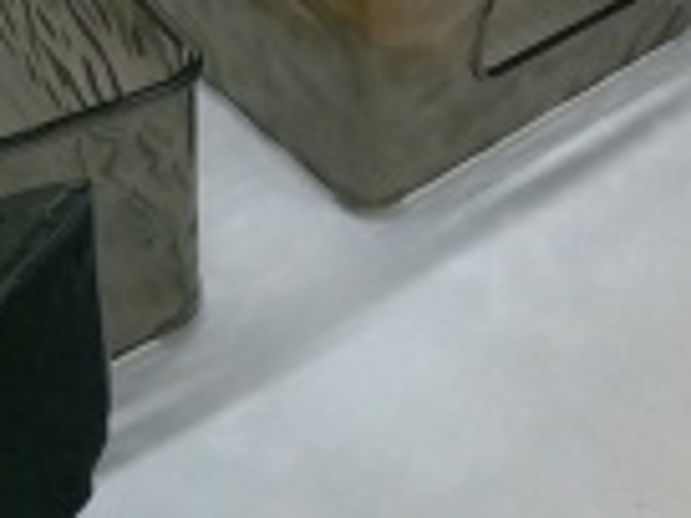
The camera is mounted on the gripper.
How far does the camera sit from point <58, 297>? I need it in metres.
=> 0.089 metres
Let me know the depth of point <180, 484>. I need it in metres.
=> 0.239 metres
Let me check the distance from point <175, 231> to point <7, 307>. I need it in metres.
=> 0.161 metres
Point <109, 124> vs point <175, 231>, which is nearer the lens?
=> Point <109, 124>
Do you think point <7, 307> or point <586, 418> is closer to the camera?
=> Point <7, 307>
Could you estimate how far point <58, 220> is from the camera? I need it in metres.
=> 0.091 metres
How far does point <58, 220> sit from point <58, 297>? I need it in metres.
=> 0.007 metres
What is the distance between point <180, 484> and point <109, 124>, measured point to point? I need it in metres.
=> 0.080 metres
